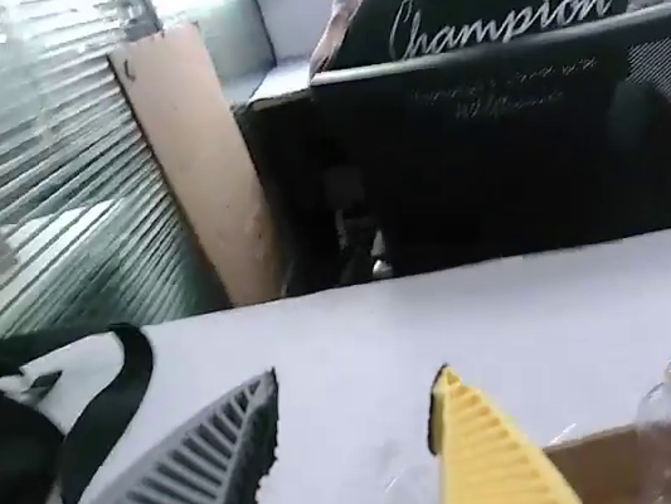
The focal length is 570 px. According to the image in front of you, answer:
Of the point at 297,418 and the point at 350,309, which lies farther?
the point at 350,309

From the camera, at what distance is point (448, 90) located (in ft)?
1.780

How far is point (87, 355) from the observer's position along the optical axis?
602mm

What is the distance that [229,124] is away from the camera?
139.5 cm

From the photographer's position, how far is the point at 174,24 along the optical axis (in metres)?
1.247

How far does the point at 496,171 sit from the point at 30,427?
0.522 metres

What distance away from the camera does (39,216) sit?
0.787 metres

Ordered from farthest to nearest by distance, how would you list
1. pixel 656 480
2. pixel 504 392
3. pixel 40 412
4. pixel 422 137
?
pixel 422 137, pixel 40 412, pixel 504 392, pixel 656 480

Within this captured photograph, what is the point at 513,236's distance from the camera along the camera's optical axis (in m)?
0.697

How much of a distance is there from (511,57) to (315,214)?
4.749ft

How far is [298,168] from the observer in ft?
5.865

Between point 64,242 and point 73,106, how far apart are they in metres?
0.222

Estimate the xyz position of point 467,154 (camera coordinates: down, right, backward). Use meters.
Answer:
(-0.105, 0.142, -0.619)

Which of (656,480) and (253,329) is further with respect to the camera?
(253,329)

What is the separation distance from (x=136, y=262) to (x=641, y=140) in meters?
0.761

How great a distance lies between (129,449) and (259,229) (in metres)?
1.023

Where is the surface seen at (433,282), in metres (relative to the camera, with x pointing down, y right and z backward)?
(0.030, 0.095, -0.550)

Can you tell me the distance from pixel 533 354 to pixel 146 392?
1.119 ft

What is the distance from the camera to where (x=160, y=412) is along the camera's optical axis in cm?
49.2

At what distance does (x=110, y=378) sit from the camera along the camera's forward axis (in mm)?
553

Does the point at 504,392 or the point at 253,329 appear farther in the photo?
the point at 253,329

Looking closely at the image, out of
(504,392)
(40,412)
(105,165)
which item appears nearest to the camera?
(504,392)

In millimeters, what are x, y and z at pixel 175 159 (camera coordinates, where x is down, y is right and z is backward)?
(-182, -314, -1114)
